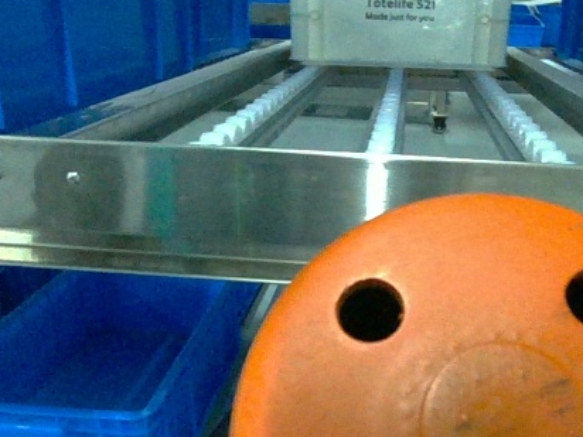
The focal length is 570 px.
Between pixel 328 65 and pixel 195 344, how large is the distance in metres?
0.532

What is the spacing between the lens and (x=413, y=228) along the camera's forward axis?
78 millimetres

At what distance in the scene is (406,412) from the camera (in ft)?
0.218

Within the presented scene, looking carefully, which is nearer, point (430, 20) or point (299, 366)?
point (299, 366)

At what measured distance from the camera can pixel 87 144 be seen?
394 mm

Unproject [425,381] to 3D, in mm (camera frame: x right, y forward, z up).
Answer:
(16, 67, -20)

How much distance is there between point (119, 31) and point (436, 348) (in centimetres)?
63.5

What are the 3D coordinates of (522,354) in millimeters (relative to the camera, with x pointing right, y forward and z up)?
(28, 66, -17)

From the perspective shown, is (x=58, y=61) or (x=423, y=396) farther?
(x=58, y=61)

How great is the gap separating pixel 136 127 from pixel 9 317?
0.568m

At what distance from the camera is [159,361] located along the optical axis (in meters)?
1.084

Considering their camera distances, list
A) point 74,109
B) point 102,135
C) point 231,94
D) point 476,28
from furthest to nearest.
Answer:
point 476,28, point 231,94, point 74,109, point 102,135

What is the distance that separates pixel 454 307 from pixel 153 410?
71.2cm

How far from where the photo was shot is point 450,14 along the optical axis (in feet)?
3.094

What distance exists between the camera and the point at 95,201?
41.1 centimetres

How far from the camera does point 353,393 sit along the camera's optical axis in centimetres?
6.9

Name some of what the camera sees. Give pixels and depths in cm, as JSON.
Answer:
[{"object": "orange cap", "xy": [511, 393], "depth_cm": 6.5}]

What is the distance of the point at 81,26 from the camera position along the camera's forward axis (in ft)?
1.822
